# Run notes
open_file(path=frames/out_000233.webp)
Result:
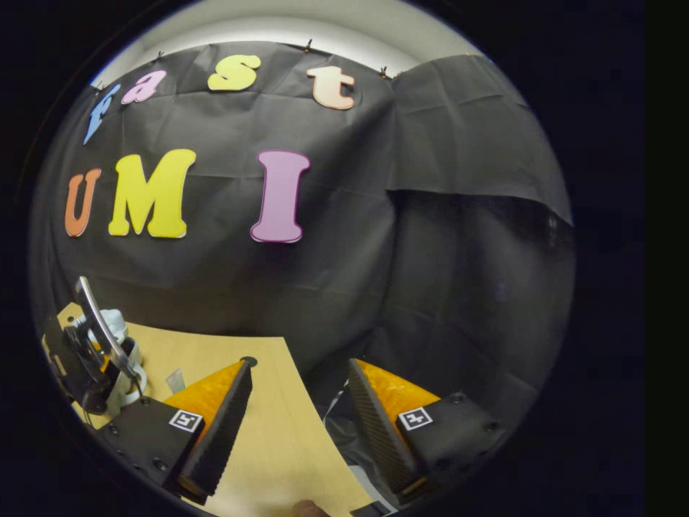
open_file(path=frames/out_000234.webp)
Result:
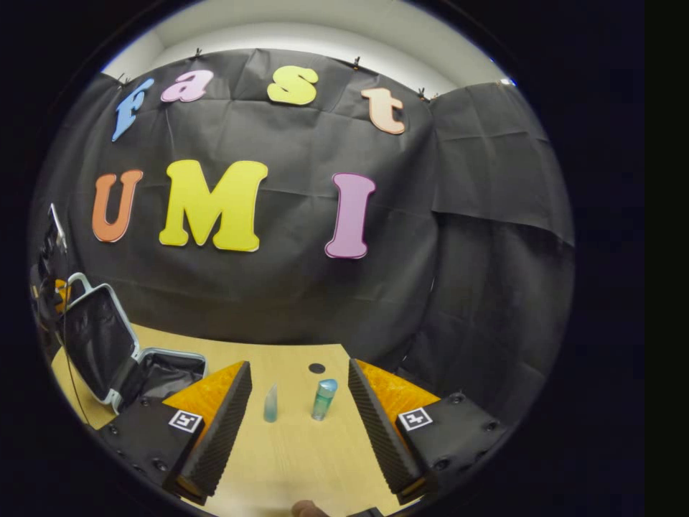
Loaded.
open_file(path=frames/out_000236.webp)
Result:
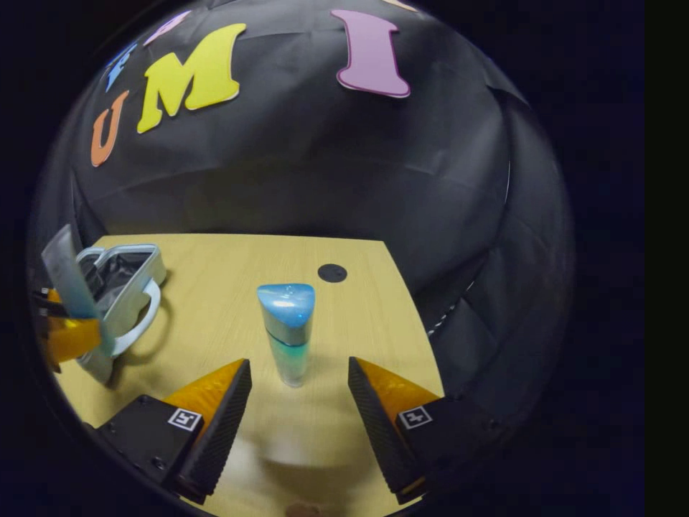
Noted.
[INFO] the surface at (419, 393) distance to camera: 9.5 centimeters
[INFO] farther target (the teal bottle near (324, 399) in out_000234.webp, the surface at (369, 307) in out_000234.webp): the surface at (369, 307) in out_000234.webp
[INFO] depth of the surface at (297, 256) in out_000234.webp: 74.8 centimeters
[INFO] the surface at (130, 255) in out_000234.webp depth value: 56.5 centimeters
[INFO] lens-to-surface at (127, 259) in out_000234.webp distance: 56.1 centimeters
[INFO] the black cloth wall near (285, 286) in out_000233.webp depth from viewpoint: 77.1 centimeters
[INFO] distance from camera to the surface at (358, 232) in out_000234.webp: 81.4 centimeters
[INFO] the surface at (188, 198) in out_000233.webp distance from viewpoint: 58.0 centimeters
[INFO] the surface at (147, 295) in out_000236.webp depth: 30.1 centimeters
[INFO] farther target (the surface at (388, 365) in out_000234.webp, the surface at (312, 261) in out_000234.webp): the surface at (388, 365) in out_000234.webp
